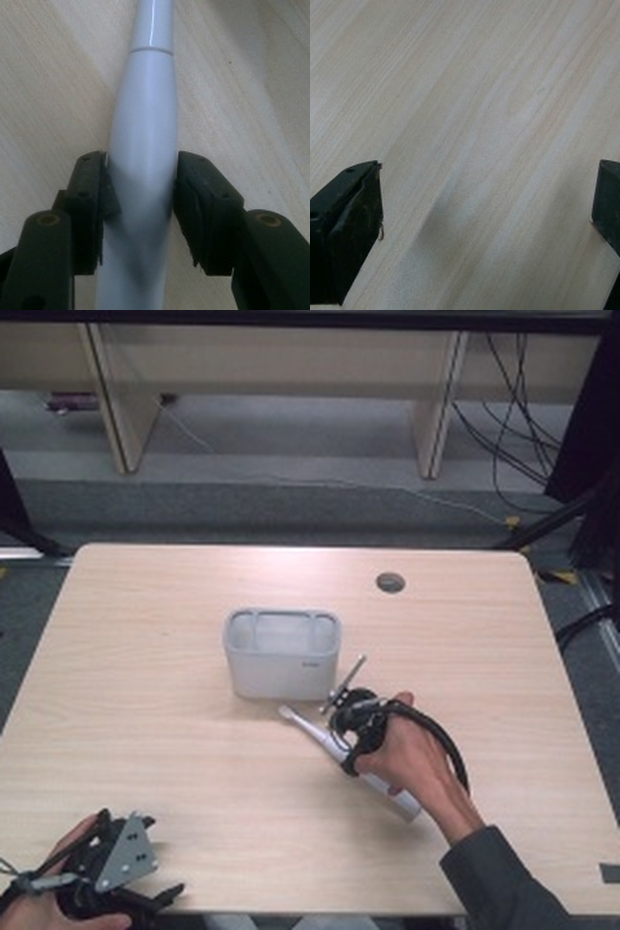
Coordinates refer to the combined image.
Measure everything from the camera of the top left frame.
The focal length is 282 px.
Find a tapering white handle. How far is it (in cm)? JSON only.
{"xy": [145, 110], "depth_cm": 8.3}
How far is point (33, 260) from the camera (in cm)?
5.5
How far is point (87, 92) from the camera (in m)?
0.115
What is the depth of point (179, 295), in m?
0.121
